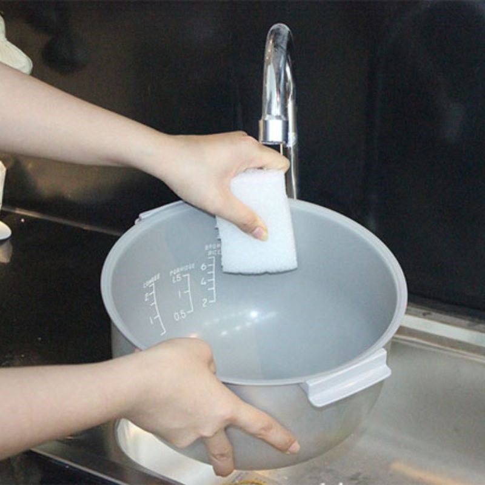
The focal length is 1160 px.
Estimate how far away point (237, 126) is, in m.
1.196
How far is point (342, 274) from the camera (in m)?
1.032
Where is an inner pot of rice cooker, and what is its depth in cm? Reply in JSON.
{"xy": [266, 321], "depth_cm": 109.1}
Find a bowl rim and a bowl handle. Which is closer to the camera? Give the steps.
Bowl rim: pixel (299, 206), depth ≈ 102.9 cm
Bowl handle: pixel (347, 380), depth ≈ 84.7 cm
Compare the depths: 84.7 < 102.9
Closer to the camera: bowl handle
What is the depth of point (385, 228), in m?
1.159
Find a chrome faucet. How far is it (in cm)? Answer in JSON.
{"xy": [280, 102], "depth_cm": 98.8}
